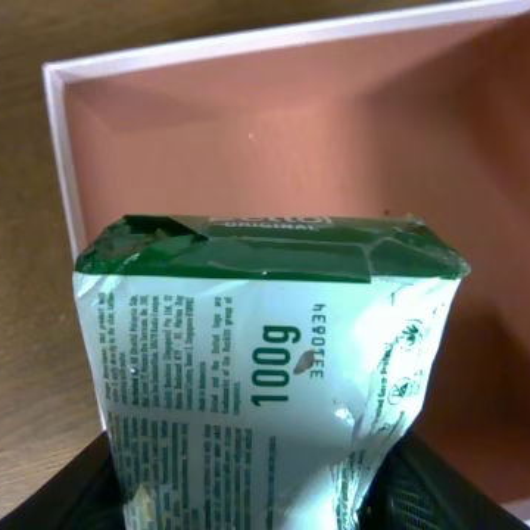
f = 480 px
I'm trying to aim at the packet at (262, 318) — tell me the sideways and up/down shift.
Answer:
0.1 centimeters right / 3.8 centimeters up
